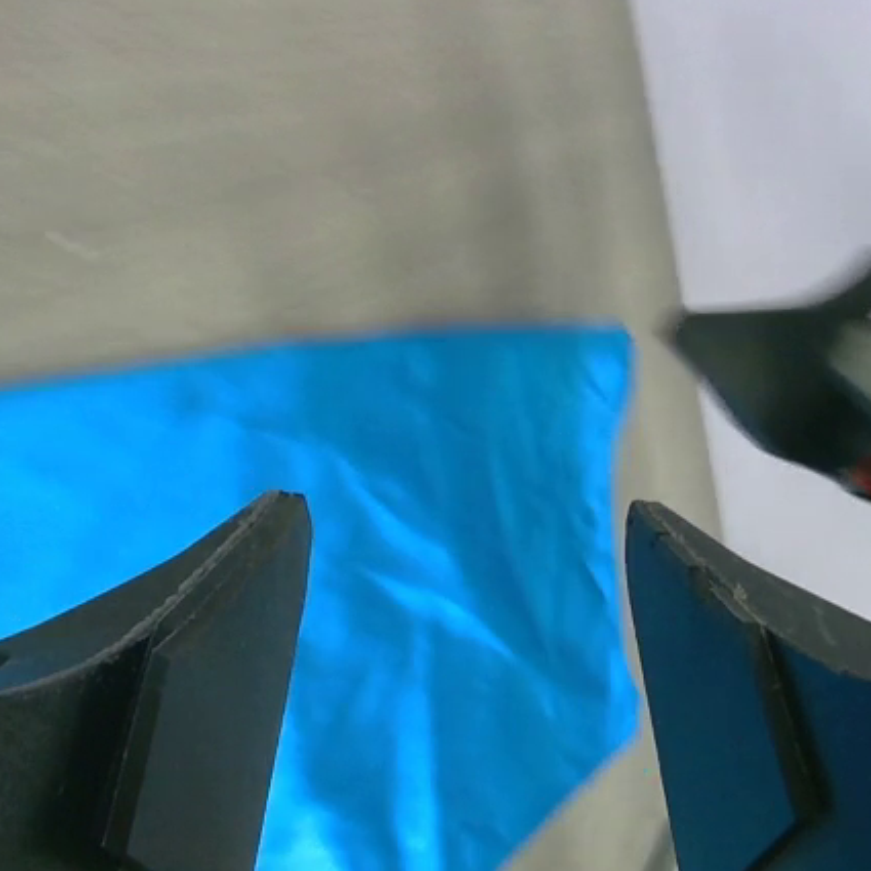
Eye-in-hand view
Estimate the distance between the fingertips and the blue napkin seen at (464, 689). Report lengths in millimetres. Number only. 216
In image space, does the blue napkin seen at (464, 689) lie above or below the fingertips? below
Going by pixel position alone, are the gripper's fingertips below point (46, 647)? no
